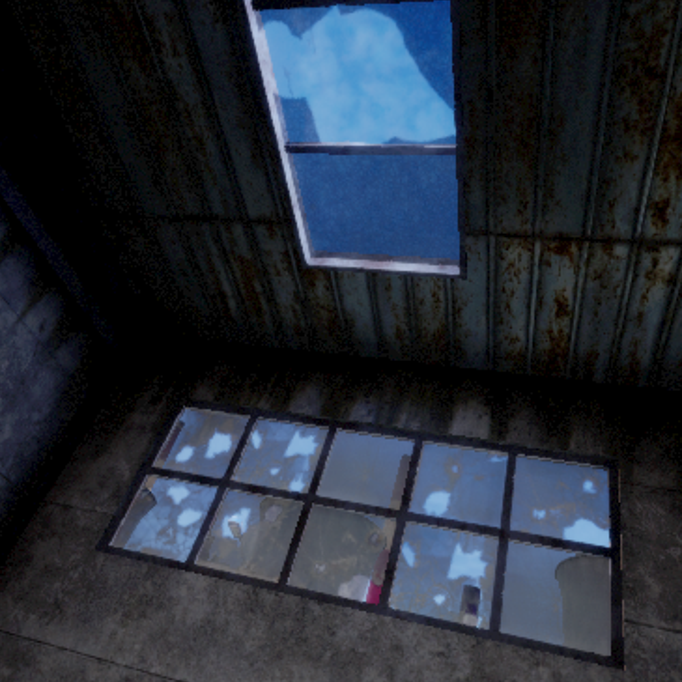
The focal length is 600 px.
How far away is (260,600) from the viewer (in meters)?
6.41

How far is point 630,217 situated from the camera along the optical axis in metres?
5.58

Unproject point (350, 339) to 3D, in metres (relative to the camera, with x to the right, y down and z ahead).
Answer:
(0.16, -0.06, 8.02)

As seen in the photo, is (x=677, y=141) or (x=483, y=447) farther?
(x=483, y=447)

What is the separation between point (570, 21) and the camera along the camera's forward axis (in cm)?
455

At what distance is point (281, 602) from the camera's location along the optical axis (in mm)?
6356

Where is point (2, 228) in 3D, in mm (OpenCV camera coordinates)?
(-3744, -1290, 6858)

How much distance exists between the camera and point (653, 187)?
5.30 meters

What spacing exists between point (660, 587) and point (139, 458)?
603 centimetres

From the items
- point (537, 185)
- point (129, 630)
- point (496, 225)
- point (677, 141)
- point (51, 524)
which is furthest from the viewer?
point (51, 524)

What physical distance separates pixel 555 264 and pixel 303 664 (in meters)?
4.69

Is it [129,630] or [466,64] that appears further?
[129,630]

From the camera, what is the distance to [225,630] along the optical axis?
6.30m

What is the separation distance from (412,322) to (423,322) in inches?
5.7

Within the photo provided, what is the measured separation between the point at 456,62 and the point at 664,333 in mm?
3758

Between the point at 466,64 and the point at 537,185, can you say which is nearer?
the point at 466,64

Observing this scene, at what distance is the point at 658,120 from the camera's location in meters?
4.87

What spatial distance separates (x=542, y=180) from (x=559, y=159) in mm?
263

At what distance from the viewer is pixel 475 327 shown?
7.20m

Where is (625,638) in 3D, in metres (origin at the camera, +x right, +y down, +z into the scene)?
(2.61, 2.68, 5.51)

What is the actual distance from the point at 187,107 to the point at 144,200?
5.13ft

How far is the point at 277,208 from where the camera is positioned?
683 centimetres

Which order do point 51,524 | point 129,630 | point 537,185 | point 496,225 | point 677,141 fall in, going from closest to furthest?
point 677,141
point 537,185
point 496,225
point 129,630
point 51,524
